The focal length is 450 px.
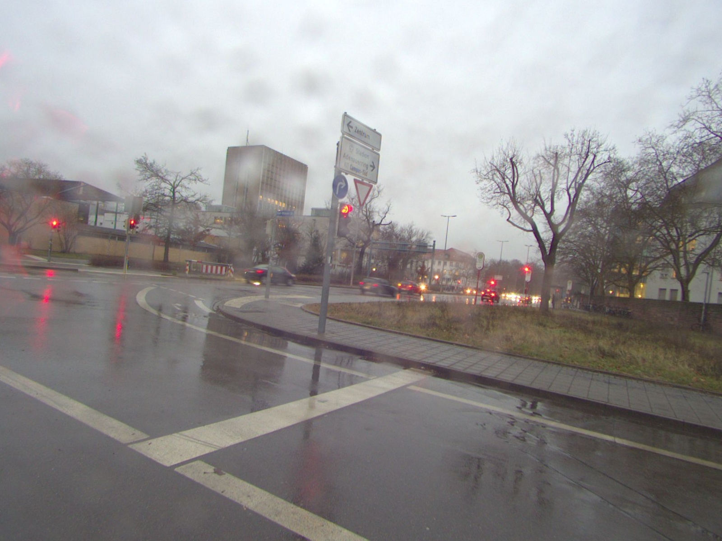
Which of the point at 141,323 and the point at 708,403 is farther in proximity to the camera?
the point at 141,323

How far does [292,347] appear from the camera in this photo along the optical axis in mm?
9101

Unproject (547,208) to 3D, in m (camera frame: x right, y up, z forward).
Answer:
(9.91, 3.17, 24.30)

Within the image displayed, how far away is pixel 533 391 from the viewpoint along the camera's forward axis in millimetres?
7813

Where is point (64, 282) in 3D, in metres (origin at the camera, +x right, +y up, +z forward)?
(-10.45, -0.40, 15.23)

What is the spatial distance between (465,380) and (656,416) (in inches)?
115

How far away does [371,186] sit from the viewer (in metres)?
11.9

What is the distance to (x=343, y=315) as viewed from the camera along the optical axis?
14.4 m

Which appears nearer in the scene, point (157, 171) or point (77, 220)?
point (77, 220)

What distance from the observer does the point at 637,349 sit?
12643 millimetres

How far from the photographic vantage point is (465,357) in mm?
9817

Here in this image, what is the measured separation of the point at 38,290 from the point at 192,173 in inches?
1738

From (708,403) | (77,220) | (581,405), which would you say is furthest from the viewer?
(77,220)

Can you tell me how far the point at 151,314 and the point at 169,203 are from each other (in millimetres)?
43179

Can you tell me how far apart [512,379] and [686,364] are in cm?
584

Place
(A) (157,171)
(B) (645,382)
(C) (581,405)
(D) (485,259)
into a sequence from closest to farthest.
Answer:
(C) (581,405)
(B) (645,382)
(D) (485,259)
(A) (157,171)

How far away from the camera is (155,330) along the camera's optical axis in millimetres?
8988

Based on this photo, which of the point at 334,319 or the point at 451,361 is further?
the point at 334,319

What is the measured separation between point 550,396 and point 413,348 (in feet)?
10.7

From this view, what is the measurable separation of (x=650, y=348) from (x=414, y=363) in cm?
837

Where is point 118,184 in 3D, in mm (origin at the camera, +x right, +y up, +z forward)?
(-27238, 9343, 49143)

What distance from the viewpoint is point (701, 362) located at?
11.9m

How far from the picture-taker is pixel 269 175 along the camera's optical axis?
10942 mm
